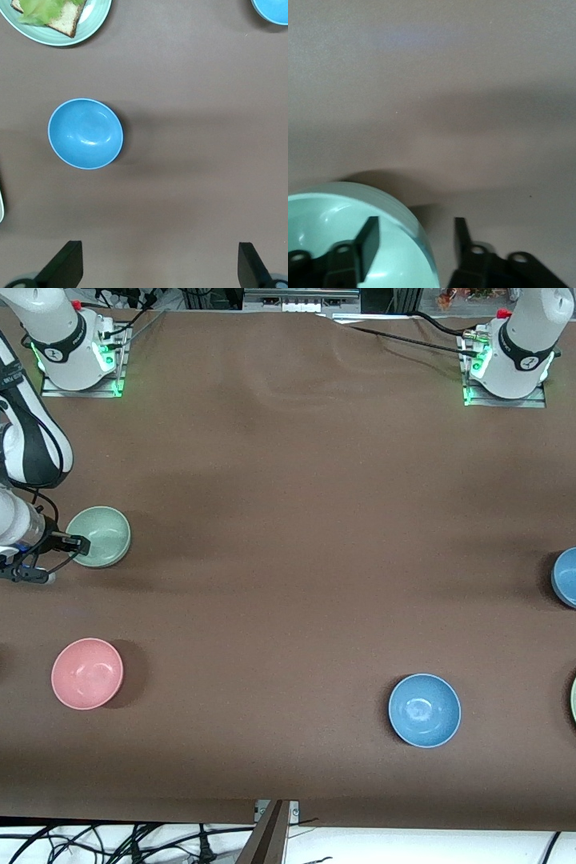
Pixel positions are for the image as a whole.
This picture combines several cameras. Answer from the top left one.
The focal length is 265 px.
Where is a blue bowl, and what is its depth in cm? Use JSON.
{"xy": [86, 132], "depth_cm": 52.7}
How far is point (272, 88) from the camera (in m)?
0.535
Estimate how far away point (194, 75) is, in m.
0.517
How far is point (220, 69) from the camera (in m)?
0.517
